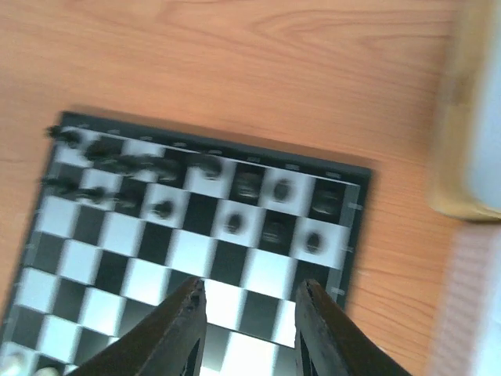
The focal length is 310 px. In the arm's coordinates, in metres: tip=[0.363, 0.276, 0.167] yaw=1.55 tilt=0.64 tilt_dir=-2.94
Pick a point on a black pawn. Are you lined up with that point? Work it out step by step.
Black pawn: pixel (233, 223)
Where the gripper would land if lowered straight down: (285, 254)
Offset right in the picture ≈ -0.039 m
Offset up in the picture ≈ 0.023 m
Picture right, in the arm's axes = (cos(yaw), sin(yaw)) = (cos(1.55), sin(1.55)) = (0.021, 1.000)
Picture up, in the arm's axes = (-sin(yaw), cos(yaw)) = (-1.000, 0.021)
Move = offset right × picture right + offset up × picture up = -0.039 × (0.021, 1.000) + 0.023 × (-1.000, 0.021) = (-0.024, -0.039) m
Target = tip + move = (0.363, 0.276) + (-0.024, -0.039) = (0.339, 0.237) m
Distance to move = √((-0.024)² + (-0.039)²) = 0.046 m
Lined up (within 0.02 m)? 0.046 ≥ 0.02, so no
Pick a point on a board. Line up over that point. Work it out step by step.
Board: pixel (102, 262)
Where the gripper would land if lowered straight down: (285, 254)
Offset right in the picture ≈ -0.152 m
Offset up in the picture ≈ -0.008 m
Picture right, in the arm's axes = (cos(yaw), sin(yaw)) = (cos(1.55), sin(1.55)) = (0.021, 1.000)
Picture up, in the arm's axes = (-sin(yaw), cos(yaw)) = (-1.000, 0.021)
Move = offset right × picture right + offset up × picture up = -0.152 × (0.021, 1.000) + (-0.008) × (-1.000, 0.021) = (0.005, -0.152) m
Target = tip + move = (0.363, 0.276) + (0.005, -0.152) = (0.368, 0.124) m
Distance to move = √(0.005² + (-0.152)²) = 0.152 m
Already lined up (within 0.02 m)? 0.152 ≥ 0.02, so no
